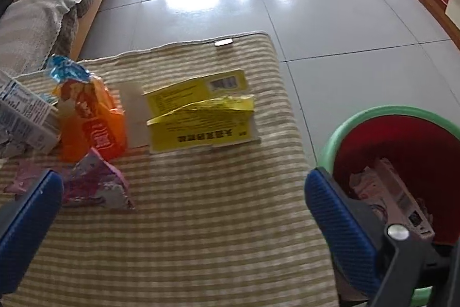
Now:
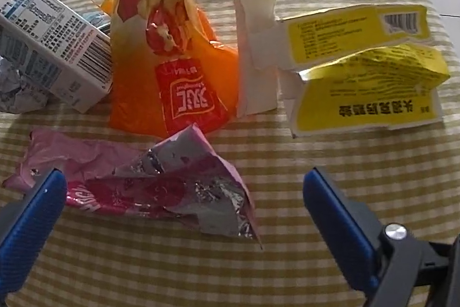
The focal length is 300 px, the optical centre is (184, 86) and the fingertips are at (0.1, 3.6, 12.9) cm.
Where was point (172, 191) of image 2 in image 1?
[93, 187]
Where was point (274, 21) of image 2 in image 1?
[142, 95]
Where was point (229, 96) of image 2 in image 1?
[121, 137]
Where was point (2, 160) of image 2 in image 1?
out of view
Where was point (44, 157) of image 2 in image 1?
[26, 176]
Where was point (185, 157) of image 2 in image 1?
[92, 164]
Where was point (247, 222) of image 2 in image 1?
[128, 199]
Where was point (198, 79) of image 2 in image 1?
[104, 129]
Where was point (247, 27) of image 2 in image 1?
[126, 100]
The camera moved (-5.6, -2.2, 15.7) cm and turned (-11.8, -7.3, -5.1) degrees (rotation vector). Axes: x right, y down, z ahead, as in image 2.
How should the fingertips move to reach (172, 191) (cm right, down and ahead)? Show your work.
Match in image 1: (93, 187)
Lens distortion: too large to triangulate
Estimated depth ≈ 15.2 cm
Right of the camera ≈ -0.6 cm
Down from the camera ≈ 5.5 cm
From the fingertips = (right, down, depth) − fingertips = (-0.6, 5.5, 15.2) − (0.1, 3.6, 12.9) = (-0.7, 1.9, 2.3) cm
Between the fingers? no
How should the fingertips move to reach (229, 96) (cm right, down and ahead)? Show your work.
Match in image 1: (121, 137)
Lens distortion: small
With the camera's turn undone = (121, 137) rotated by (11.8, 7.3, 5.1) degrees = (159, 70)
Shift in x = 159 − 229 = -70 px
Pixels from centre = 159 − 184 = -25 px
Depth = (focal length × move right − pixels from centre × move ahead) / shift = (300 × (-5.6) − (-25) × 15.7) / (-70) = (-1680 − (-392.5)) / (-70) = -1287.5 / (-70) = 18.4 cm
Right of the camera = (x − centre x) × depth / focal length = (229 − 184) × 18.4 / 300 = 2.8 cm
Down from the camera = (y − centre y) × depth / focal length = (96 − 86) × 18.4 / 300 = 0.6 cm
From the fingertips = (right, down, depth) − fingertips = (2.8, 0.6, 18.4) − (0.1, 3.6, 12.9) = (2.7, -3.0, 5.5) cm
Between the fingers? no
